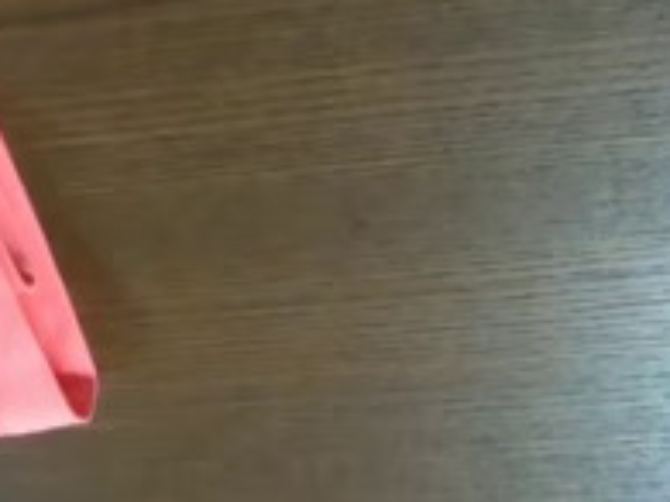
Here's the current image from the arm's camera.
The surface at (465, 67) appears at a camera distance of 23.9 cm.
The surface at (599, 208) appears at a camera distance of 25.4 cm.
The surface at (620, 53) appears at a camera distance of 23.7 cm.
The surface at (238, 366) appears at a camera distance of 27.5 cm.
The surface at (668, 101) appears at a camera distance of 24.2 cm.
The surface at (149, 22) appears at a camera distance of 23.4 cm.
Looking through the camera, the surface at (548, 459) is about 28.9 cm away.
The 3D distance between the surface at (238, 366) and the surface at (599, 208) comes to 9.4 cm.
